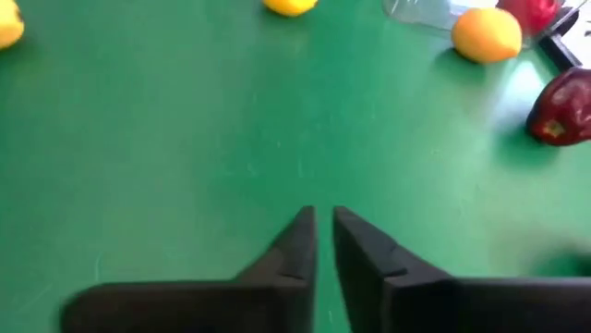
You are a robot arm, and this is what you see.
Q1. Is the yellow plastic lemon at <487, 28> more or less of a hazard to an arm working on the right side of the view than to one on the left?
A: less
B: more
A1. B

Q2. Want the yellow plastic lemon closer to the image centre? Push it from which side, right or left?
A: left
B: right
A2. B

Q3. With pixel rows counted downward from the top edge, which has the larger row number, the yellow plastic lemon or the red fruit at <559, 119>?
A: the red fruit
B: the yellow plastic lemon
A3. A

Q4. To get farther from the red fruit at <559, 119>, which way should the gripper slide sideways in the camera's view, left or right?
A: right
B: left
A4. B

